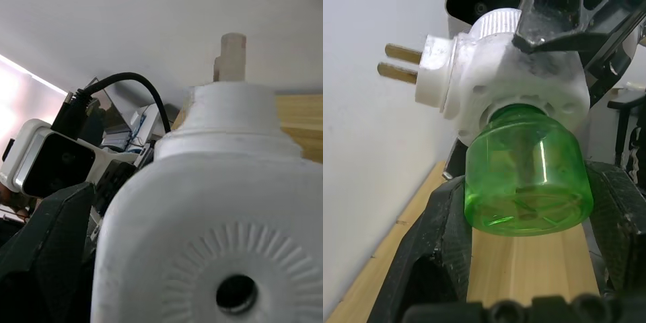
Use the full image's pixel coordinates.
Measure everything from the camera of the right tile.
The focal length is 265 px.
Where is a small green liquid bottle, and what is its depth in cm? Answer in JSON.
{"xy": [524, 178], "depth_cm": 7.9}
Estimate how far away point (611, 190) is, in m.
0.075
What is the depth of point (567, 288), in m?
0.320
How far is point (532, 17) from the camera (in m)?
0.075
